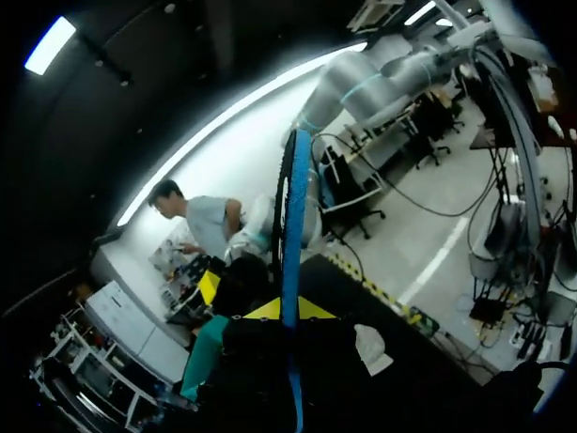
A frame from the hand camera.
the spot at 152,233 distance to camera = 3.00 m
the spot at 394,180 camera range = 2.93 m
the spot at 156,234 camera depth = 3.01 m
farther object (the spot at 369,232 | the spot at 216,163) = the spot at 216,163
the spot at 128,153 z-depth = 2.34 m
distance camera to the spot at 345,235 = 2.65 m
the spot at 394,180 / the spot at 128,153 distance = 4.44 m
